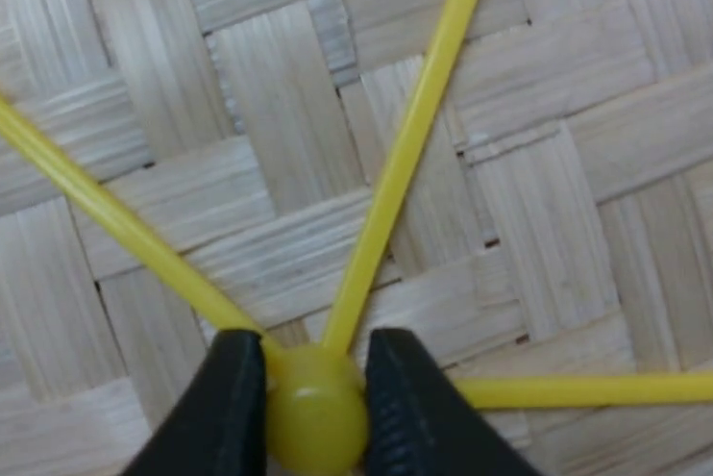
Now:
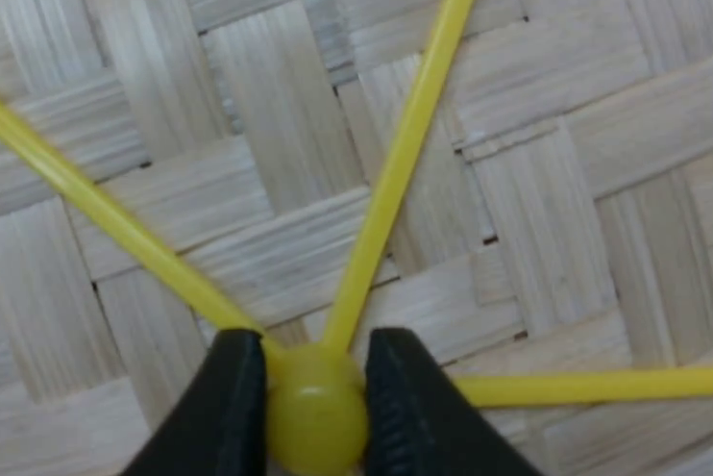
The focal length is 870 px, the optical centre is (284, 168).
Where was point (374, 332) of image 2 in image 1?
on the gripper
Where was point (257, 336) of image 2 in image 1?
on the gripper
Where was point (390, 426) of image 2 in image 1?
on the gripper
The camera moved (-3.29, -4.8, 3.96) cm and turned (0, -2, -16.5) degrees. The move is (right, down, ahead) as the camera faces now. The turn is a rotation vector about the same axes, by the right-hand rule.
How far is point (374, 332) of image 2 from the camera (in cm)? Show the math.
Match in image 1: it moves with the camera, so can't triangulate
Depth ≈ 11.3 cm
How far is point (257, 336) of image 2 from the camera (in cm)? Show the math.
Match in image 1: it moves with the camera, so can't triangulate
Depth ≈ 11.1 cm
